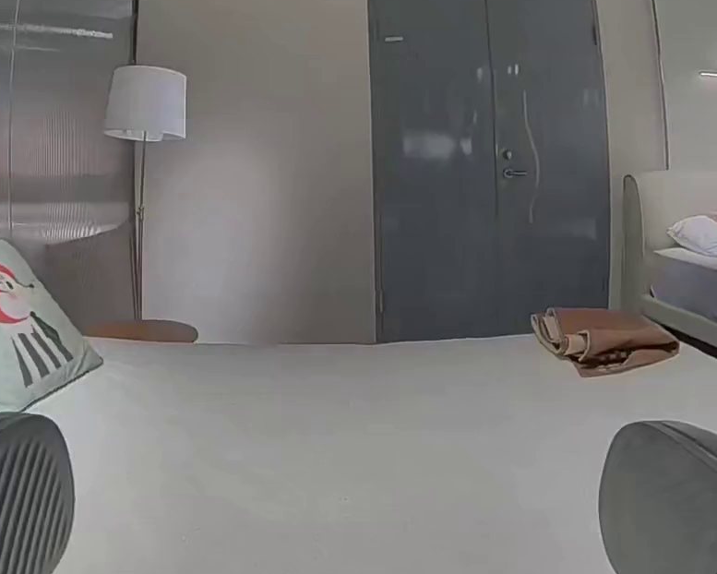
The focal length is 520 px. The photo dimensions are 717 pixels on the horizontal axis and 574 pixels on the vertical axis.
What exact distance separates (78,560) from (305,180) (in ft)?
8.257

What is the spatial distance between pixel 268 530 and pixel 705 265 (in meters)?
2.454

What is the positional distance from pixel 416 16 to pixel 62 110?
1982 millimetres

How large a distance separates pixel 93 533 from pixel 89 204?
2.068 metres

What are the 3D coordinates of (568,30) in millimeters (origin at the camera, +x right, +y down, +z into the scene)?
(1300, -1494, 2744)

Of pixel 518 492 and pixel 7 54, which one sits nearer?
pixel 518 492

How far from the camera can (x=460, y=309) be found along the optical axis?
3.053m

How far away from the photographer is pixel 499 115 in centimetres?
283.5

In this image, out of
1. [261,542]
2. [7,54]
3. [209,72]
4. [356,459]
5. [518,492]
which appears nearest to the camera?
[261,542]

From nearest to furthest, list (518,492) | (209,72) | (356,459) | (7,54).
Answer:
(518,492), (356,459), (7,54), (209,72)

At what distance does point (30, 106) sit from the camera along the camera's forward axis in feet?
5.601

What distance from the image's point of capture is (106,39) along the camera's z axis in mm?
2306

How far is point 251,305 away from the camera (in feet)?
9.736

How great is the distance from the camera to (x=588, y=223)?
2.984 meters

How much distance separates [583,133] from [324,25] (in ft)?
5.487

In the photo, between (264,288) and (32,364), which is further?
(264,288)

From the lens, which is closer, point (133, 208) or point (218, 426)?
point (218, 426)

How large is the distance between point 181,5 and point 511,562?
310.8cm

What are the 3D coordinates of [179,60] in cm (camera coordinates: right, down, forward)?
(-104.0, -127.4, 269.9)

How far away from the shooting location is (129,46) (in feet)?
8.543

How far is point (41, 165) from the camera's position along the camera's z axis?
183.8 cm

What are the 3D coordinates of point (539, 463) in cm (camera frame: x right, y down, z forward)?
(26.7, 27.3, 74.3)

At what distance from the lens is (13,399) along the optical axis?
0.847m
